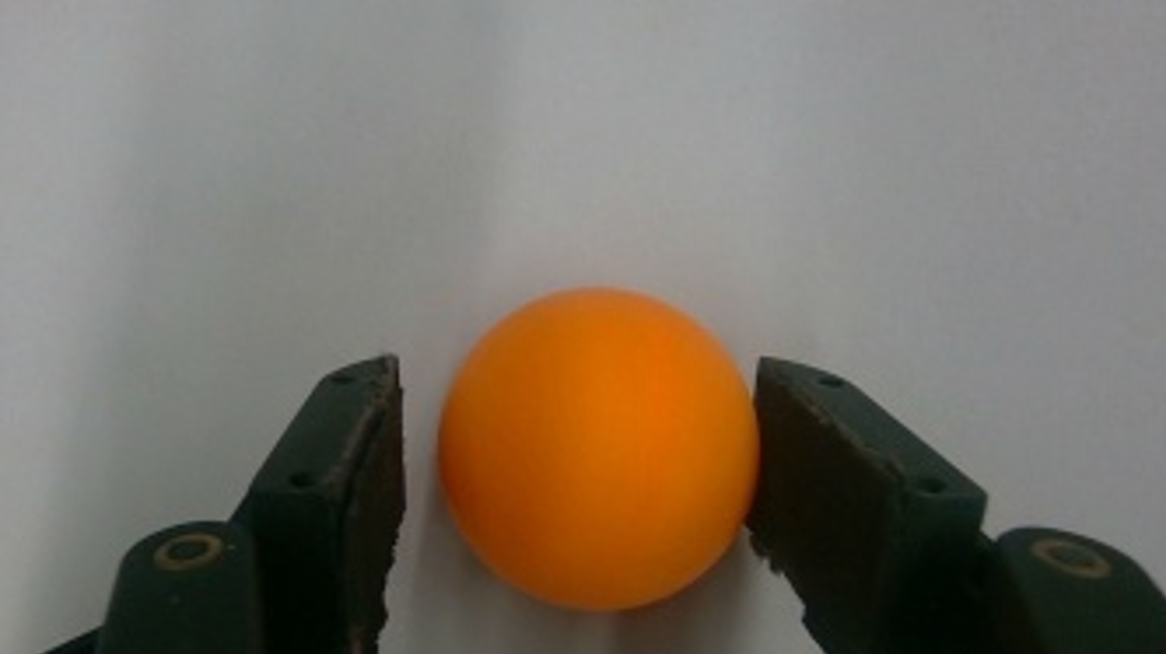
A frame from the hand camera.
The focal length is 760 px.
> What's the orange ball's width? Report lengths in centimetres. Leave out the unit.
3.5
